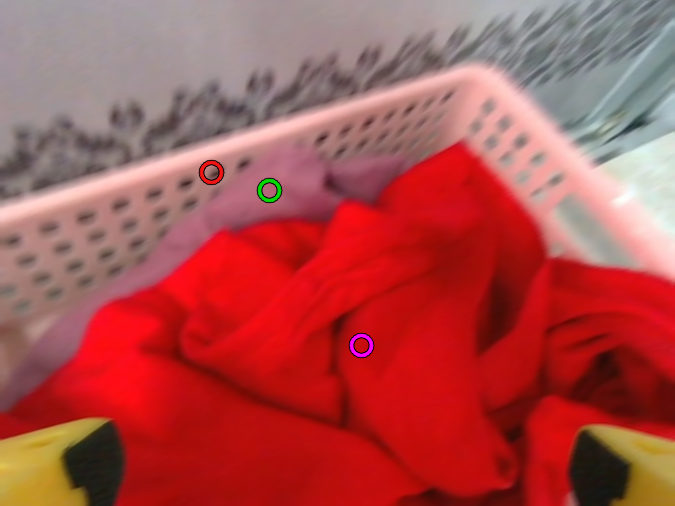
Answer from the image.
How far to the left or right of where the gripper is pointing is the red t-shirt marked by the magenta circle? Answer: right: 0.6 cm
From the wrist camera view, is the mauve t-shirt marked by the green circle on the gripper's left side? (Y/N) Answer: Y
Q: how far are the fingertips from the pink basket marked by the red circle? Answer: 16.0 cm
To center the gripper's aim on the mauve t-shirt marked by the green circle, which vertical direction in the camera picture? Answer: up
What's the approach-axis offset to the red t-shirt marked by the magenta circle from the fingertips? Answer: 8.3 cm
